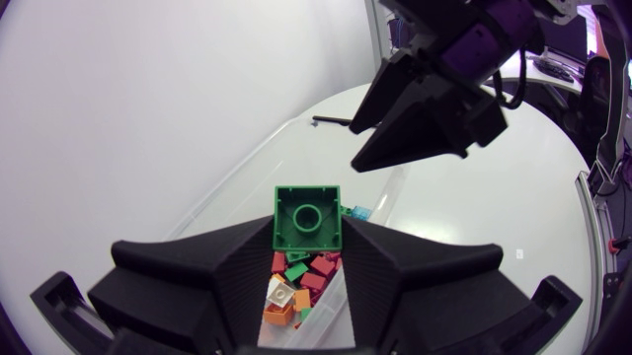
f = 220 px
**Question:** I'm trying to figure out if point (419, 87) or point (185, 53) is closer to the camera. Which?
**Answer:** point (419, 87)

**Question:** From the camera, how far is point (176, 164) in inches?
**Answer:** 17.1

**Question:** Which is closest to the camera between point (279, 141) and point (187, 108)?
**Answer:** point (279, 141)

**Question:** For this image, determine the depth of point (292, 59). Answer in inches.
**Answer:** 27.4

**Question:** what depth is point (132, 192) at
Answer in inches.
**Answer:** 13.8

